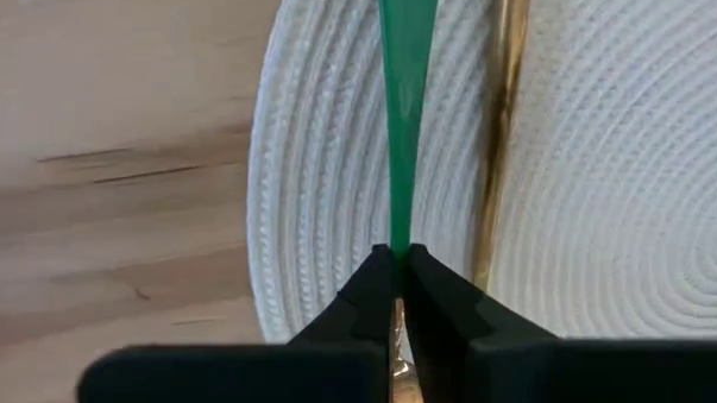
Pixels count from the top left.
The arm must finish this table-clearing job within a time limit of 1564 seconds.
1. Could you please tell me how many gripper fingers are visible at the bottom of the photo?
There are two gripper fingers visible.
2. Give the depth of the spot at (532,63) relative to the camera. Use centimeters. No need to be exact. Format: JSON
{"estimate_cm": 11}
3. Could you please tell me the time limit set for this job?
1564 seconds
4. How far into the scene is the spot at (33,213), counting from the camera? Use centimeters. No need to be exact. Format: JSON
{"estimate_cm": 10}
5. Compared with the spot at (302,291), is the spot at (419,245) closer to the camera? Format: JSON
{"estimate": true}
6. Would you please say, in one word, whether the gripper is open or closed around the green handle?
Closed
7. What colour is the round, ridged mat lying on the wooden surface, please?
The round, ridged mat is white.
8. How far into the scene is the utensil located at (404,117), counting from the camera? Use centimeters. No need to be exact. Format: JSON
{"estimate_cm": 10}
